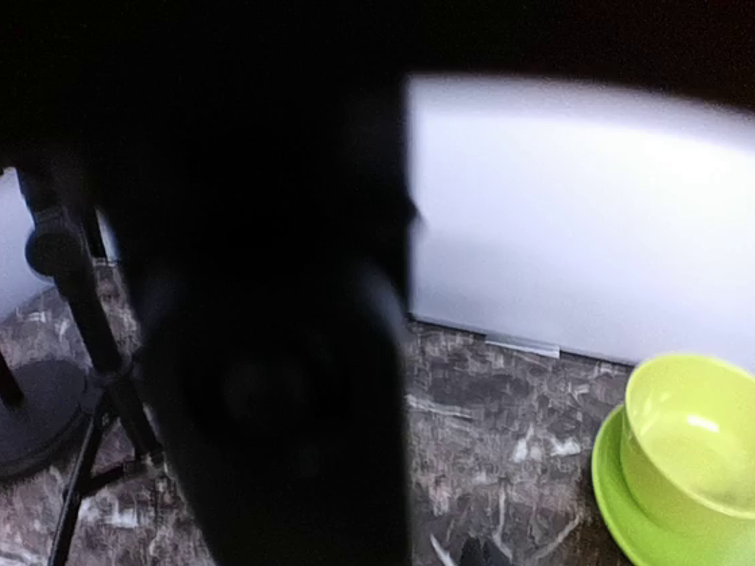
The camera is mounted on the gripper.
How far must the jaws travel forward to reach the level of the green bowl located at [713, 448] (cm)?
It's 9.6cm.

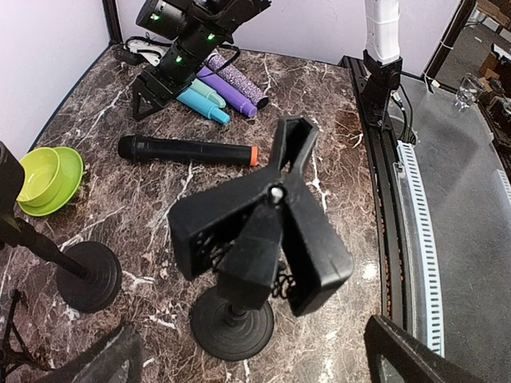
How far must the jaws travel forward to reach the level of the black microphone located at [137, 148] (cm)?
It's 36.2cm.

